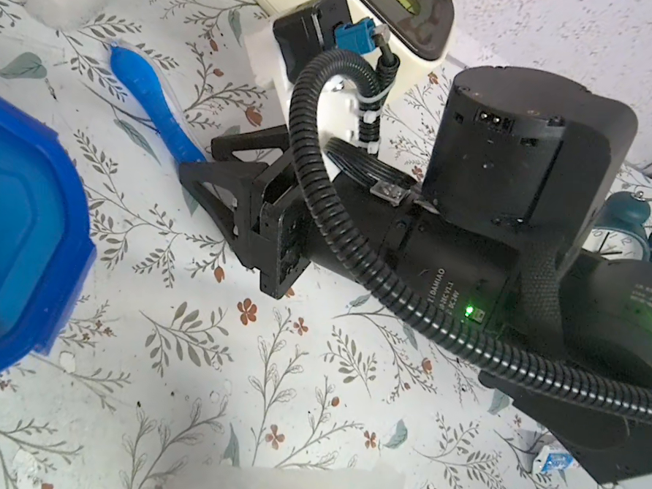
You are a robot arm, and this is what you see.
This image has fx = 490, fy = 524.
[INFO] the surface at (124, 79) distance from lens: 311 mm
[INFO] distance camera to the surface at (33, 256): 129 mm
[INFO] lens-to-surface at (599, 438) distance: 212 mm
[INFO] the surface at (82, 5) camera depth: 278 mm
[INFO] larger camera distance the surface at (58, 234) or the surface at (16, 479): the surface at (16, 479)
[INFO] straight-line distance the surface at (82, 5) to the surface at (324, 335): 259 mm
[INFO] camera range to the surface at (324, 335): 361 mm
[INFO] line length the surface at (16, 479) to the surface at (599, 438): 256 mm
